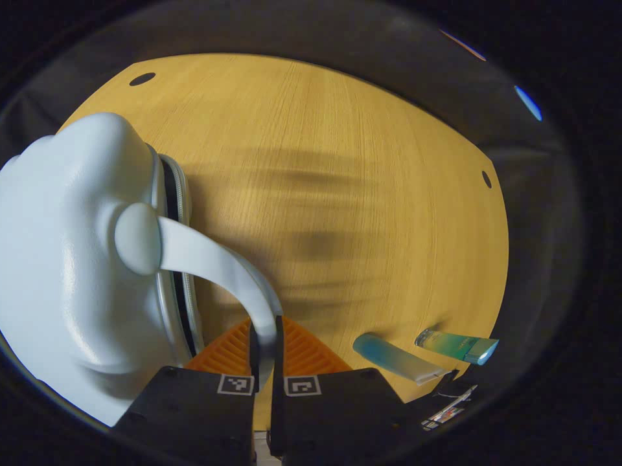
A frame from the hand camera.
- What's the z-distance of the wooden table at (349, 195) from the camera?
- 25.8 centimetres
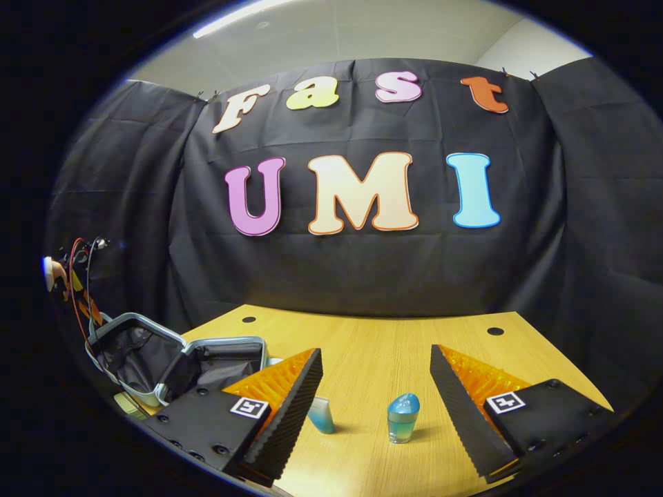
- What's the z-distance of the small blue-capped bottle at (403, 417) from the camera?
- 17.7 centimetres
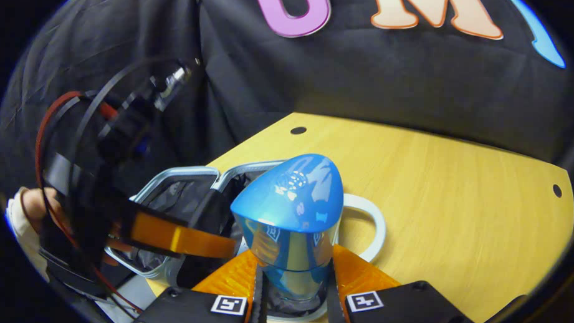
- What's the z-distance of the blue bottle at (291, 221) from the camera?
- 6.5 centimetres
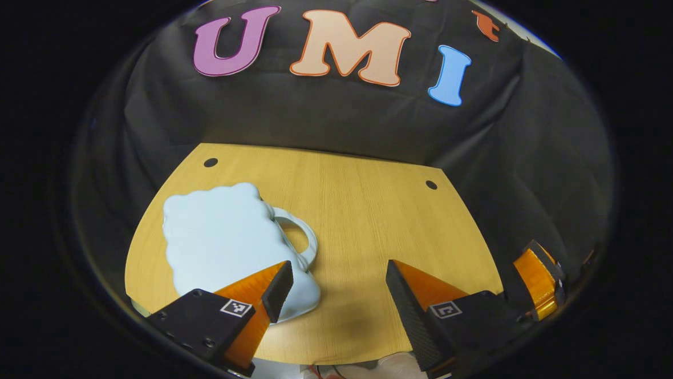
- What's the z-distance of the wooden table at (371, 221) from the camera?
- 45.8 centimetres
